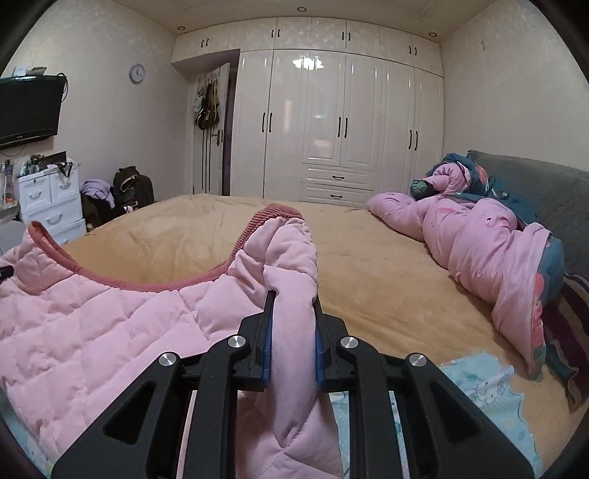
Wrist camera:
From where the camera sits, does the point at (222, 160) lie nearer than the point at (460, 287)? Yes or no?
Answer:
No.
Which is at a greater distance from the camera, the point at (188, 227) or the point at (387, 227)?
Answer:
point at (387, 227)
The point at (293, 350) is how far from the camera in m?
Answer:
0.089
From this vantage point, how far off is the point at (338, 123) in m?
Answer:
2.130
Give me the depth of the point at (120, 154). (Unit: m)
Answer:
1.727
